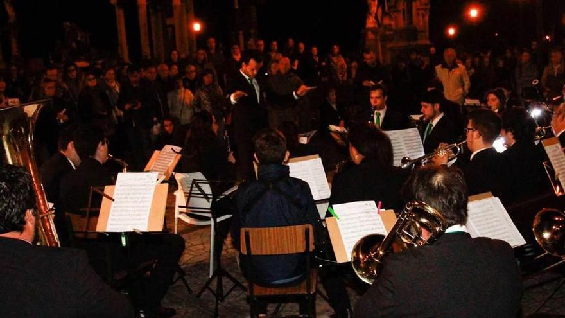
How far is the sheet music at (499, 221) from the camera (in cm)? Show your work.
Endpoints: (479, 194), (513, 247)
Real size ≈ 36.8 cm
Size in pixels = √((513 - 479)² + (247 - 194)²) = 63 px
Focal length ≈ 600 px
Distance = focal length × real size / size in pixels = 600 × 36.8 / 63 = 350.5 cm
